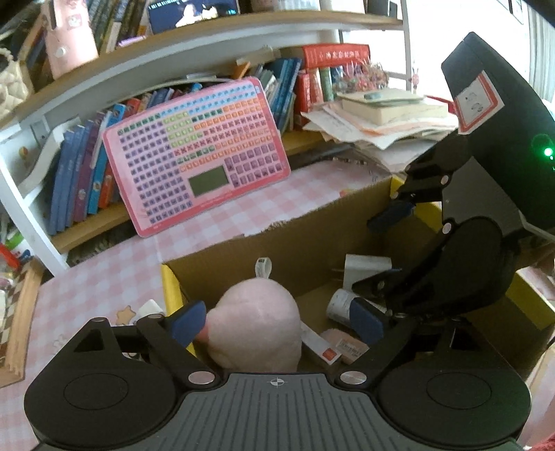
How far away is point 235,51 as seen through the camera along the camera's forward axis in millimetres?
521

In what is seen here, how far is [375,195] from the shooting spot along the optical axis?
0.25 m

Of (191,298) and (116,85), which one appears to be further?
(116,85)

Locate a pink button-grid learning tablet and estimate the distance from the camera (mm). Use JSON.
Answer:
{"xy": [196, 153], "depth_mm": 437}

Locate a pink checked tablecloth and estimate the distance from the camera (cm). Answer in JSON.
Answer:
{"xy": [114, 278], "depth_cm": 36.8}

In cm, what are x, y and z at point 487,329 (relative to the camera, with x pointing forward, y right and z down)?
(17.1, 19.4, 8.3)

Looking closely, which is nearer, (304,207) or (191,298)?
(191,298)

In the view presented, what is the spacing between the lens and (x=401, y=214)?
204 mm

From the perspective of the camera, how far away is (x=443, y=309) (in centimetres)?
10.9

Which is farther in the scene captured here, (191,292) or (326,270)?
(326,270)

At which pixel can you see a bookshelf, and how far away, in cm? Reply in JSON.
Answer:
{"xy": [80, 167], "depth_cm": 39.8}

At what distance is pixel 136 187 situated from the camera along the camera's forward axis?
1.340ft

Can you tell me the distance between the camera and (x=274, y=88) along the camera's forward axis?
0.51 m

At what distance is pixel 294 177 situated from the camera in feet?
1.67

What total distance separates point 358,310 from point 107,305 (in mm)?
369

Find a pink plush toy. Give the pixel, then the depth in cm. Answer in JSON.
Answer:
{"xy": [257, 330], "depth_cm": 17.1}

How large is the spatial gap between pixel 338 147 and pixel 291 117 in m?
0.13

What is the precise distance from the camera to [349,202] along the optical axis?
242mm

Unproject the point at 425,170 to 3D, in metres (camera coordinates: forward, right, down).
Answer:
(0.174, 0.114, -0.053)

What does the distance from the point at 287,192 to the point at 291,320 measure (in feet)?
1.07

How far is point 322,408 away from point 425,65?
1349 millimetres
